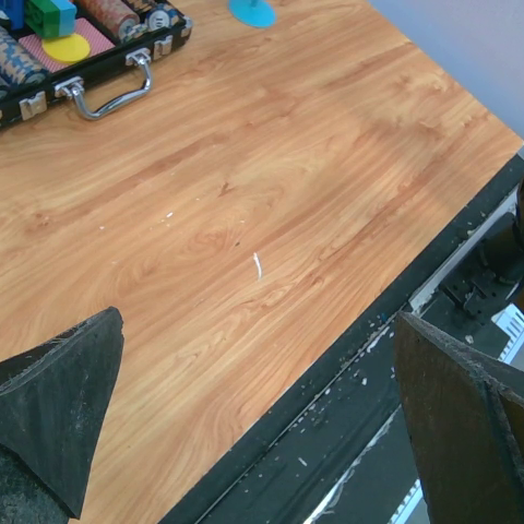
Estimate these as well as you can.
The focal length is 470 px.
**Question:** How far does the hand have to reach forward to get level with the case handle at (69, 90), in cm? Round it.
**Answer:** 37 cm or so.

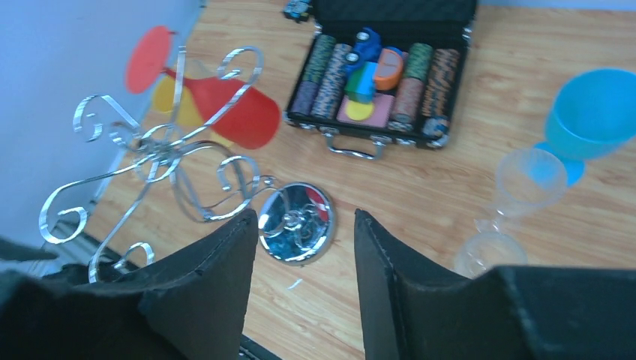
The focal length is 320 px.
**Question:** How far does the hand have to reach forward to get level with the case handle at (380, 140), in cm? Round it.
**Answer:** 31 cm or so.

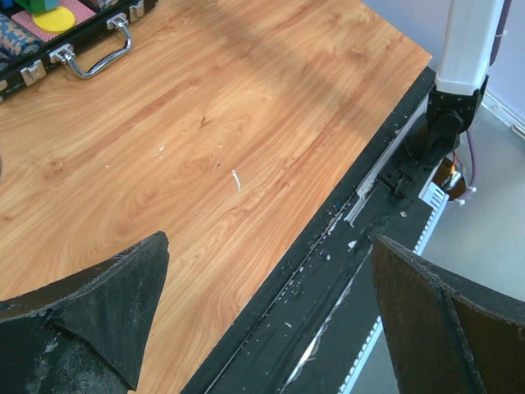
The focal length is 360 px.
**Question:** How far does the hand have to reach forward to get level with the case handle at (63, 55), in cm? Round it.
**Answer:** 34 cm or so.

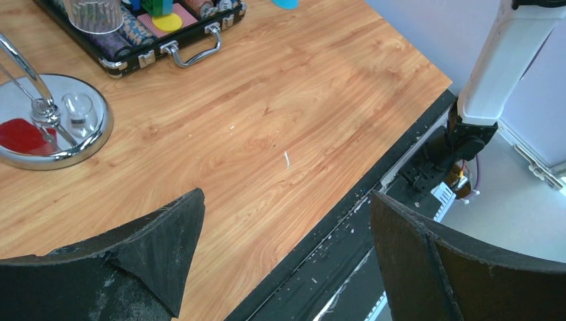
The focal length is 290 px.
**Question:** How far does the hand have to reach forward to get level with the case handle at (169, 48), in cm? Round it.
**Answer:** 37 cm or so.

